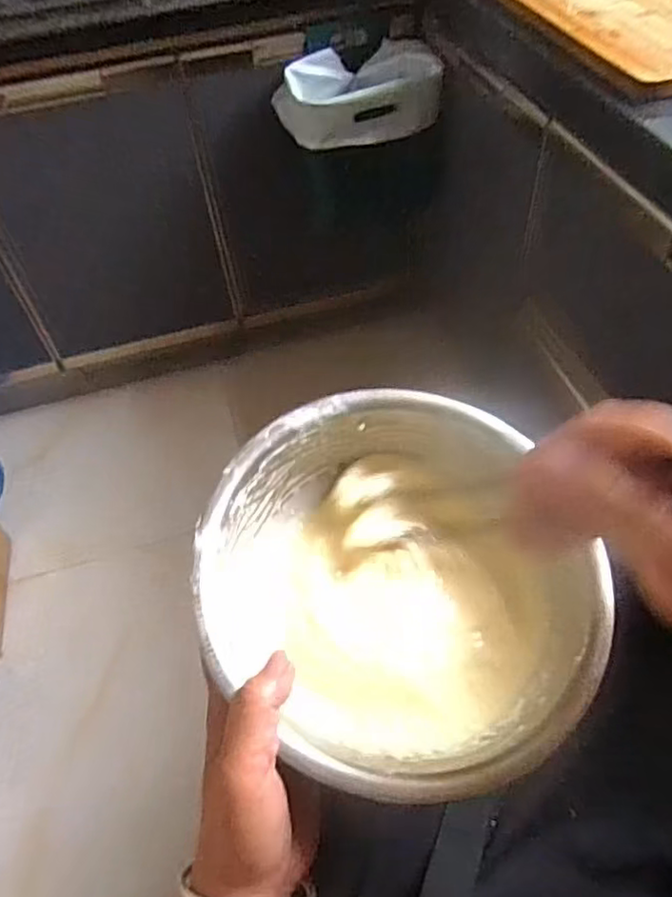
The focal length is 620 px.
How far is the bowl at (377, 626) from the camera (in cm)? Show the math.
Edges: (194, 594), (614, 594)
Physical span ≈ 23.5 cm
Span in the image = 614 − 194 = 420 px
Depth = focal length × physical span ÷ span in the image = 620 × 23.5 ÷ 420 = 34.7 cm
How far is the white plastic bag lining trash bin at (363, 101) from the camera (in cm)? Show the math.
Edges: (273, 109), (443, 82)
Physical span ≈ 27.9 cm
Span in the image = √((443 − 273)² + (109 − 82)²) = 172 px
Depth = focal length × physical span ÷ span in the image = 620 × 27.9 ÷ 172 = 100.6 cm
